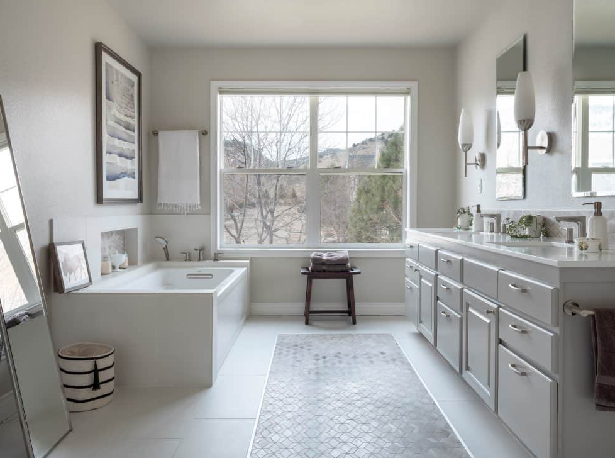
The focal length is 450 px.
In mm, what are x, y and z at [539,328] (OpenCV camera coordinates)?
(871, 371, 1679)

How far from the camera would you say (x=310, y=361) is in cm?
303

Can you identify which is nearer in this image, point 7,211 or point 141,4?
point 7,211

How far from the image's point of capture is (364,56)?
4.22 m

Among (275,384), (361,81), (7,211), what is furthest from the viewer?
(361,81)

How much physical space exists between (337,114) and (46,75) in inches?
98.8

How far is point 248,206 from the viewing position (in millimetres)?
4368

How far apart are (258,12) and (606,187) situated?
2668 mm

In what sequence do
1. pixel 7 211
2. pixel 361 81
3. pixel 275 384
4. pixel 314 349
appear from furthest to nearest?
pixel 361 81
pixel 314 349
pixel 275 384
pixel 7 211

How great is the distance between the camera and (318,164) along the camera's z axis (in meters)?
4.33

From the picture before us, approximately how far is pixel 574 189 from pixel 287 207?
259 cm

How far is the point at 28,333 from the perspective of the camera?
200cm

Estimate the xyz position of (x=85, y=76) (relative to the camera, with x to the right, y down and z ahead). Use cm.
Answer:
(-148, -102, 301)

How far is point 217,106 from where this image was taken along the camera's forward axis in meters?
4.25

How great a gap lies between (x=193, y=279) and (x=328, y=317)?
1.28 meters

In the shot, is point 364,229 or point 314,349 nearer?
point 314,349

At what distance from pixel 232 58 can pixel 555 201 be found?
3074 millimetres

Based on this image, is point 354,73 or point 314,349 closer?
point 314,349

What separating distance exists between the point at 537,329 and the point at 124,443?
1.80 m

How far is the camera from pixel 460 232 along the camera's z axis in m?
3.20

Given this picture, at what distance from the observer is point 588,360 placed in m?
1.56

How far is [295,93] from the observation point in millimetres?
4256

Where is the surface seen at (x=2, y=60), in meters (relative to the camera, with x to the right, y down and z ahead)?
(-1.48, -0.82, 2.19)
